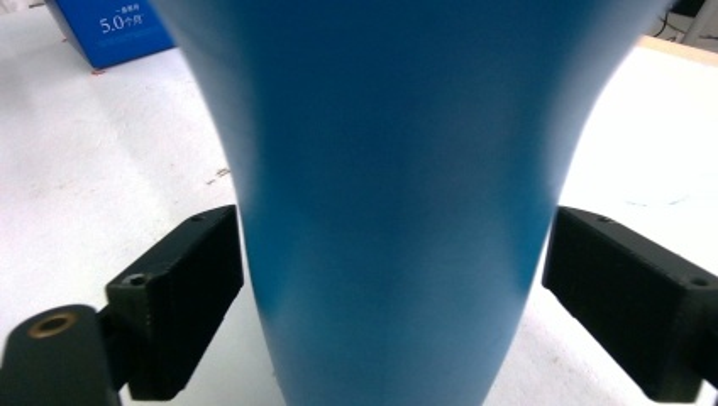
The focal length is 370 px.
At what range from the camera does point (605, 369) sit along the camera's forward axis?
5.13 inches

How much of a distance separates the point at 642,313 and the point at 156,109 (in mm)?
290

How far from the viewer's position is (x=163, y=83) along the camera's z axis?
0.938 feet

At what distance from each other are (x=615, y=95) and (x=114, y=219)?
0.325 m

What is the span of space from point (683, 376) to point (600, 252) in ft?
0.083

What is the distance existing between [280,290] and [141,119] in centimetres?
22.6

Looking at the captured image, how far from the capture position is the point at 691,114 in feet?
0.778

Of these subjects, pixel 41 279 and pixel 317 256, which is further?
pixel 41 279

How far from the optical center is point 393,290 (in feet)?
0.248

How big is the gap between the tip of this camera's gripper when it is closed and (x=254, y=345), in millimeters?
75

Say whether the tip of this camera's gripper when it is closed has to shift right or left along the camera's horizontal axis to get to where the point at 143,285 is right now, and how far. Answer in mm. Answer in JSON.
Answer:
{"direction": "left", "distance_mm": 45}

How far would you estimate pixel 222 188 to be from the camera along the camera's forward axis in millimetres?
202

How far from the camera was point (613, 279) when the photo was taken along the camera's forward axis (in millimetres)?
77

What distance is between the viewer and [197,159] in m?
0.220

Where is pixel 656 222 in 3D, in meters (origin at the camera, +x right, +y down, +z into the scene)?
(0.144, 0.010, 0.176)

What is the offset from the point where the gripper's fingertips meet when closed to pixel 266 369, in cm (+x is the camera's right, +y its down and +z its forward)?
(-4.3, 5.5, 2.3)

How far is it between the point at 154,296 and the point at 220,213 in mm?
31

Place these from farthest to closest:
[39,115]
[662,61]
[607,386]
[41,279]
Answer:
[662,61] > [39,115] > [41,279] > [607,386]

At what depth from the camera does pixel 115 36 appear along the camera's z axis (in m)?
0.298

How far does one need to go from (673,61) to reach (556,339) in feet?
0.919

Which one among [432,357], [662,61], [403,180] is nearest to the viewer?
[403,180]

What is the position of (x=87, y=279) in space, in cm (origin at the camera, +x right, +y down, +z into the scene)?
(-12.2, 3.5, 16.4)

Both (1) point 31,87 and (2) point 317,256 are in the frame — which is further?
(1) point 31,87

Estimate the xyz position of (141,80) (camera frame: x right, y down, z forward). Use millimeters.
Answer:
(-173, -98, 291)

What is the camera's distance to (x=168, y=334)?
66mm

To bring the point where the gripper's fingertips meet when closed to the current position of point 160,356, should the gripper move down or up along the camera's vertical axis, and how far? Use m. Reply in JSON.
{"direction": "down", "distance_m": 0.020}
